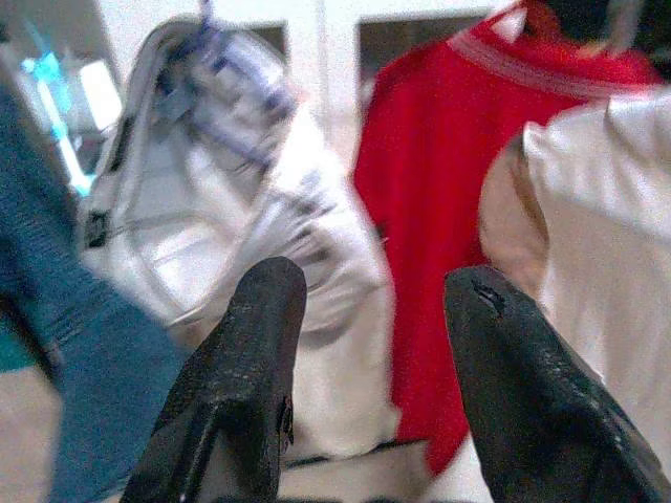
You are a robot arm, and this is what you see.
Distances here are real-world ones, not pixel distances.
| point [523, 387] to point [272, 436] straight line | 4.0 cm |
| depth to point [272, 436] | 6.6 cm |
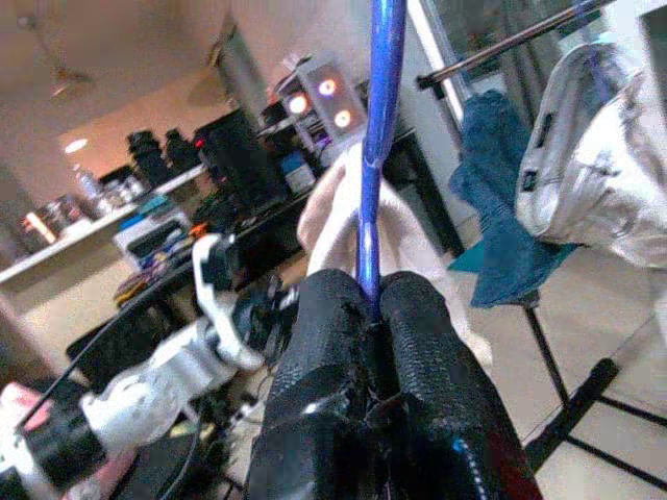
| point [623, 159] to point [242, 303] straight line | 45.3 cm |
| depth to point [582, 56] | 60.2 cm |
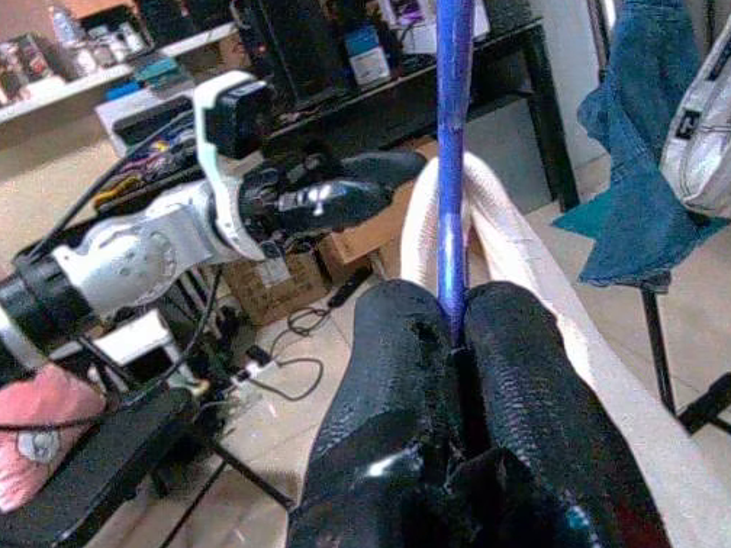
| point [306, 242] to point [525, 386] straight line | 30.4 cm |
| depth to point [525, 386] | 6.7 cm |
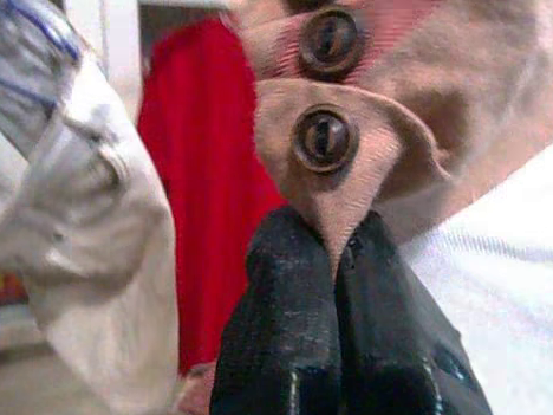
| point [481, 199] to point [535, 186] straight line | 1.5 cm |
| depth to point [535, 186] | 11.1 cm |
